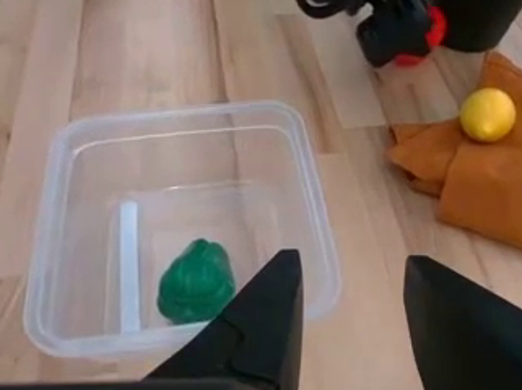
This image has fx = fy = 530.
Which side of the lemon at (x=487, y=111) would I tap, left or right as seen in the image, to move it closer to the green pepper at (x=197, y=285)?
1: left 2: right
2

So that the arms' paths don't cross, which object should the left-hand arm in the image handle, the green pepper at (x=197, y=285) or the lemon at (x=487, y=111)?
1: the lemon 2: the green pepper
2

